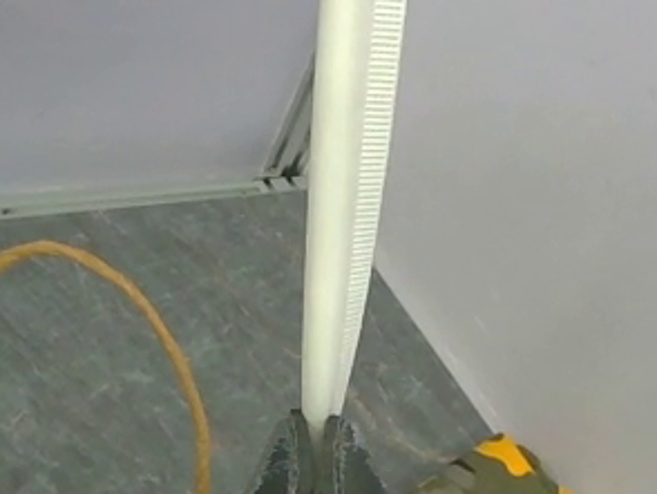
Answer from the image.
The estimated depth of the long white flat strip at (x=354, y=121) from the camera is 124 mm.
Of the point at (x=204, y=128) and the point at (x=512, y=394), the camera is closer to the point at (x=512, y=394).
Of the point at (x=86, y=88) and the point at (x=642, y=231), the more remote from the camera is the point at (x=86, y=88).
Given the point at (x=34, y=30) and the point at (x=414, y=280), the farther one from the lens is the point at (x=414, y=280).
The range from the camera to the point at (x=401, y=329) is 841 mm.
